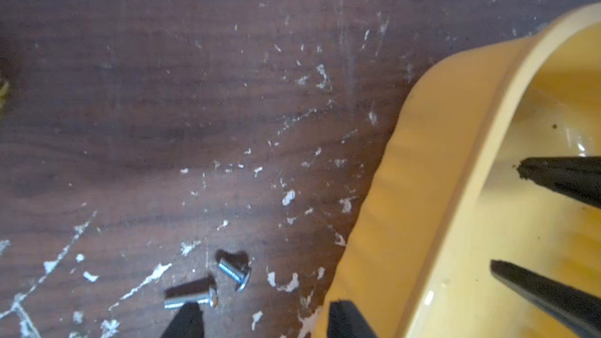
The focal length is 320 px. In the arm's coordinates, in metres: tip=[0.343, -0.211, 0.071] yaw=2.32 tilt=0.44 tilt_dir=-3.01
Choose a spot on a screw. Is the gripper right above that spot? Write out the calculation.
Screw: at (237, 274)
Where the gripper would land: (229, 236)
Offset right in the image ≈ 0.003 m
Offset up in the image ≈ -0.015 m
Image right, in the arm's axes = (cos(yaw), sin(yaw)) = (cos(2.32), sin(2.32)) = (-0.681, 0.732)
Image up, in the arm's axes = (-sin(yaw), cos(yaw)) = (-0.732, -0.681)
Move = offset right × image right + offset up × image up = 0.003 × (-0.681, 0.732) + (-0.015) × (-0.732, -0.681) = (0.009, 0.012) m
Target = tip + move = (0.343, -0.211) + (0.009, 0.012) = (0.352, -0.199) m
Distance to move = √(0.009² + 0.012²) = 0.015 m
Lined up (within 0.02 m)? 0.015 < 0.02, so yes
